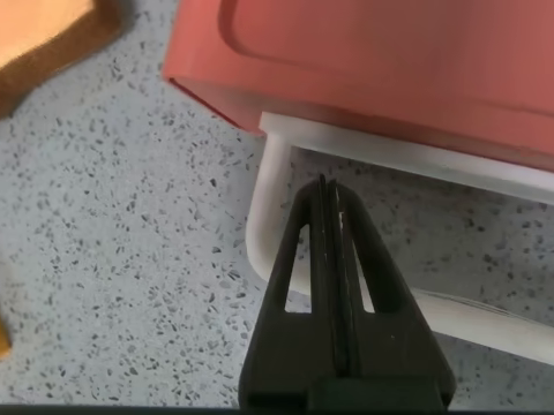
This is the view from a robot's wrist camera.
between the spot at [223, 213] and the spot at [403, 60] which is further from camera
spot at [223, 213]

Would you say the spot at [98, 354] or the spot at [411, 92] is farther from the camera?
spot at [98, 354]

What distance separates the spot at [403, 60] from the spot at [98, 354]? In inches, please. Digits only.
7.4

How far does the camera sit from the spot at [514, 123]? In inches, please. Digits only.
3.1

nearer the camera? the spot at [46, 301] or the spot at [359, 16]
spot at [359, 16]

